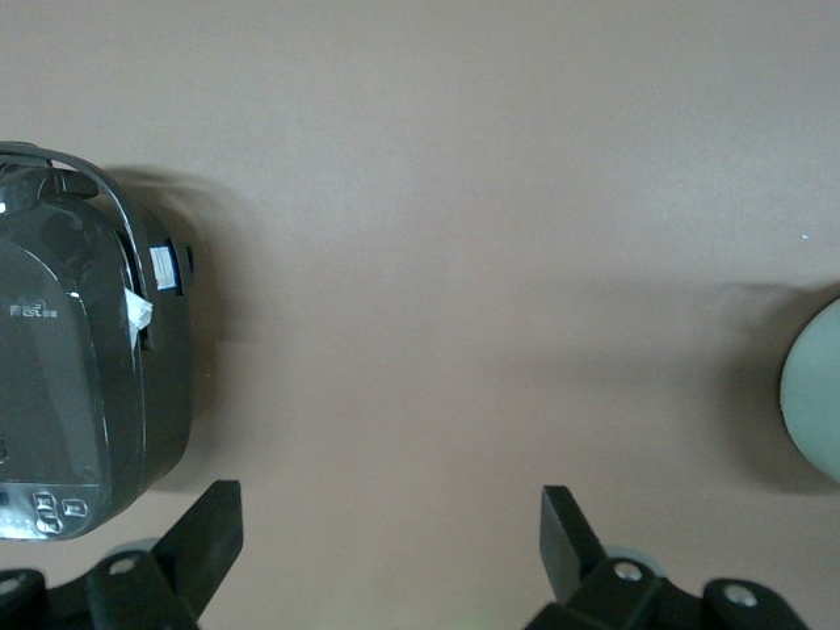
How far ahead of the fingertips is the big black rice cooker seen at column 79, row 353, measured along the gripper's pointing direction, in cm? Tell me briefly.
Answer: 28.9 centimeters forward.
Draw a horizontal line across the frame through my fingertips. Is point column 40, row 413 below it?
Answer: No.
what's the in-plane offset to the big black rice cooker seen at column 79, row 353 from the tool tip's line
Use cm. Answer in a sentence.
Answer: Correction is 29.9 centimeters to the left and 0.7 centimeters up.
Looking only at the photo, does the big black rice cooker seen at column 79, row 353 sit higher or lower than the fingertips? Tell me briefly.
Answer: The big black rice cooker seen at column 79, row 353 is higher in the photo.
